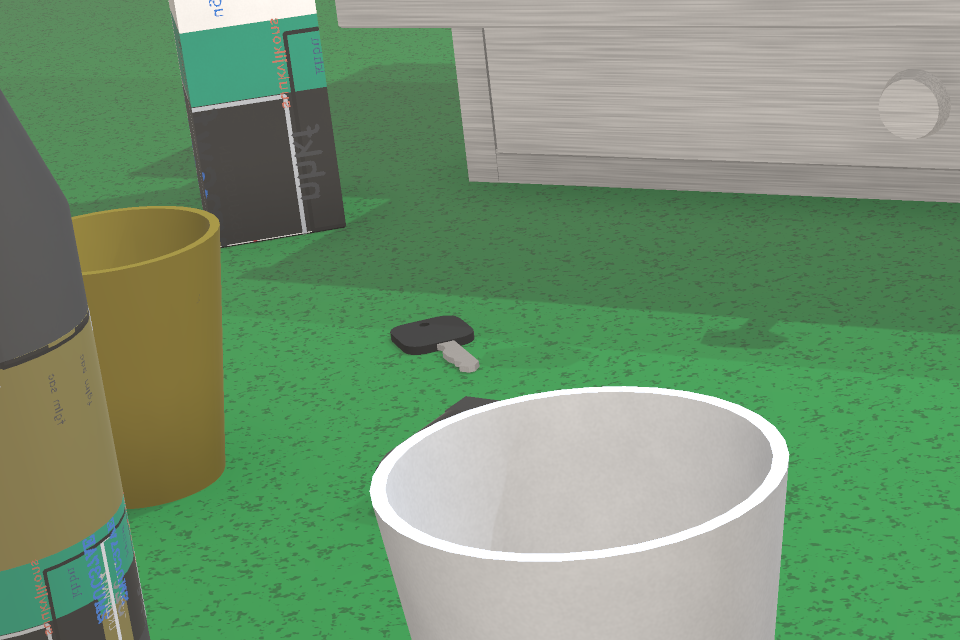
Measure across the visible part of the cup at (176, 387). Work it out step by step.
Real span ≈ 9.4 cm
Opposite edges: (143, 207), (196, 492)
Apparent span = √((196 - 143)² + (492 - 207)²) = 290 px
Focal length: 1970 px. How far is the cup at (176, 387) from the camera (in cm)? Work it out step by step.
Depth = focal length × real span / apparent span = 1970 × 9.4 / 290 = 63.9 cm
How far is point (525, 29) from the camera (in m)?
0.865
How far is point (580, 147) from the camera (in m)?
0.872
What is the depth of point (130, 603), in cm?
43.6
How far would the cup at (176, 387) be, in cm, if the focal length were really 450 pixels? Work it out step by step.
Depth = focal length × real span / apparent span = 450 × 9.4 / 290 = 14.6 cm
